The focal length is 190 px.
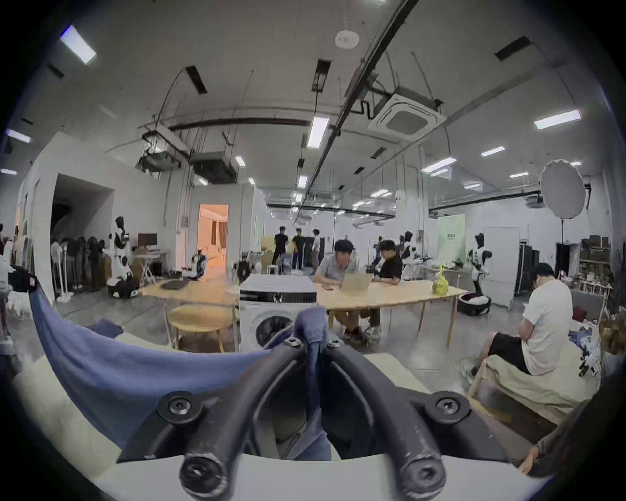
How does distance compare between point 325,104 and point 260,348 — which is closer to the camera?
point 260,348

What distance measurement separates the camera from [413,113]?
206.5 cm

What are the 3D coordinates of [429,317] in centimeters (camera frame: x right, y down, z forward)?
(204.2, 116.2, 269.6)

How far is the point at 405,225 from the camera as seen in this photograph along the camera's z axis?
19.168 feet

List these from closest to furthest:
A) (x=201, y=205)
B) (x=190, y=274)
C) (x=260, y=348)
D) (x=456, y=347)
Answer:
(x=260, y=348)
(x=456, y=347)
(x=190, y=274)
(x=201, y=205)

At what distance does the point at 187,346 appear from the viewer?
1.51 m

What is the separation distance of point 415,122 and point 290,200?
682.5cm

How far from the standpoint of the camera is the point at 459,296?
281.6 centimetres

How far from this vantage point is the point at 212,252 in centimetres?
594.9

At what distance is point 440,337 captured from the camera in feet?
6.40

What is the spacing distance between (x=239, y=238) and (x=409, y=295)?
18.160 ft

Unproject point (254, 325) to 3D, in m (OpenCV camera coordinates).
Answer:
(-0.440, 0.558, 1.279)

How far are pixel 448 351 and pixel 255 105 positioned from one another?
21.505ft

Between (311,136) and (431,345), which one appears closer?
(431,345)

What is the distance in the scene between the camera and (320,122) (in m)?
2.88

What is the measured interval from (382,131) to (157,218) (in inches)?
256.64

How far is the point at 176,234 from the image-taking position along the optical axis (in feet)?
15.72

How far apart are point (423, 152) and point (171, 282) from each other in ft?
27.24

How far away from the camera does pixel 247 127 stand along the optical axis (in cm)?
537.0

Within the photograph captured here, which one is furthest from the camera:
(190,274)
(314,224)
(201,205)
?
(314,224)

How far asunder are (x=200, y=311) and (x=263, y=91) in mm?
5235

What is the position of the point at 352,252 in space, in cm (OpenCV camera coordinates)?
(46.9, 2.7, 218.6)

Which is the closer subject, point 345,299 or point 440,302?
point 345,299
